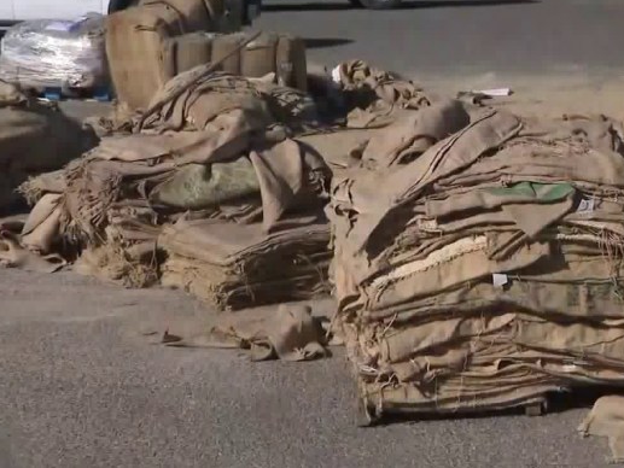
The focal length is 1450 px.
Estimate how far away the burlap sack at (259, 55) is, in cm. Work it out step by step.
Opposite edges: (260, 33), (260, 77)
Physical span ≈ 33.4 cm
Apparent span = 77 − 33 = 44 px
Depth = focal length × physical span / apparent span = 1450 × 33.4 / 44 = 1100.7 cm
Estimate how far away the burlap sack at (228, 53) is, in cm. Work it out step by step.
Opposite edges: (235, 32), (235, 75)
Physical span ≈ 31.9 cm
Apparent span = 75 − 32 = 43 px
Depth = focal length × physical span / apparent span = 1450 × 31.9 / 43 = 1075.7 cm
